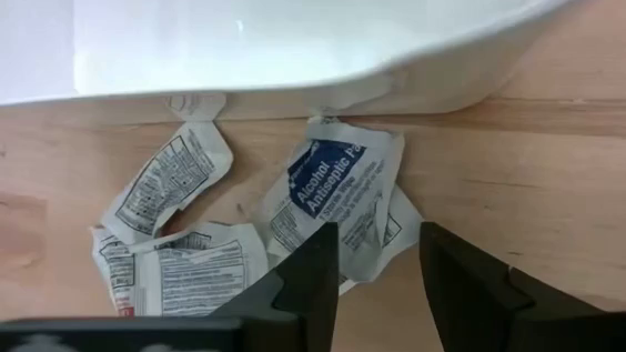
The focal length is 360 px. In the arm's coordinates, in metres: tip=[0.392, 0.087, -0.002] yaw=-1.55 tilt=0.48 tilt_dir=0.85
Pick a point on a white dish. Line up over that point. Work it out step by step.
White dish: at (279, 50)
Spot straight below the gripper: (390, 238)
Gap right in the image: about -0.040 m
Gap up in the image: about 0.062 m
Image right, in the arm's axes = (cos(yaw), sin(yaw)) = (cos(-1.55), sin(-1.55)) = (0.021, -1.000)
Image up, in the arm's axes = (-sin(yaw), cos(yaw)) = (1.000, 0.021)
Move = gap right * image right + gap up * image up = -0.040 * (0.021, -1.000) + 0.062 * (1.000, 0.021) = (0.061, 0.041) m
Target = tip + move = (0.392, 0.087) + (0.061, 0.041) = (0.453, 0.128) m
Distance to move = sqrt(0.061^2 + 0.041^2) = 0.073 m
Lined up before the move (within 0.02 m)? 0.073 >= 0.02, so no
